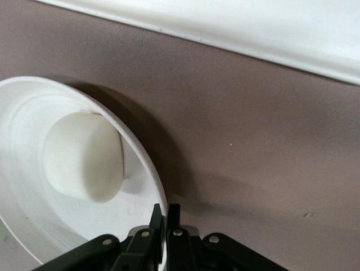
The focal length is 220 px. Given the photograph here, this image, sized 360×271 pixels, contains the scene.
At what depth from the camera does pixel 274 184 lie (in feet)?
0.447

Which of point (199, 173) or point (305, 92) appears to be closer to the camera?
point (305, 92)

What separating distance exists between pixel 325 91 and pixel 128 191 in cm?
14.8

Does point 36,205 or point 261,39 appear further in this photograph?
point 36,205

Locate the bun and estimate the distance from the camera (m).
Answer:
(83, 156), 0.139 m

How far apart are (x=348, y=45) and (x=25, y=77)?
191 millimetres

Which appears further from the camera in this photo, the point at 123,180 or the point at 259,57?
the point at 123,180

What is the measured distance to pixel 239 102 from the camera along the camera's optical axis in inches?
5.05

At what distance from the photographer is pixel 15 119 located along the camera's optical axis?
18.7 centimetres

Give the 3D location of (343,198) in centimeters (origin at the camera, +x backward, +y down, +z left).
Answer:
(-12.4, 3.6, -9.3)

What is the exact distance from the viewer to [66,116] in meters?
0.154

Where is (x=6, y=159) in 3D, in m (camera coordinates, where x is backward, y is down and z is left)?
(-0.208, 0.023, 0.168)

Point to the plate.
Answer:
(22, 113)

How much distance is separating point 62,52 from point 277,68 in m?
0.152

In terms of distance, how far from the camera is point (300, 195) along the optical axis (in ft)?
0.434

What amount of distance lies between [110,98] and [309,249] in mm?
172

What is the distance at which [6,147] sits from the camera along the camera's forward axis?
0.203 m

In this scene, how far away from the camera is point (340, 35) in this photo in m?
0.099

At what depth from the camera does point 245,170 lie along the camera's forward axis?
0.460 ft
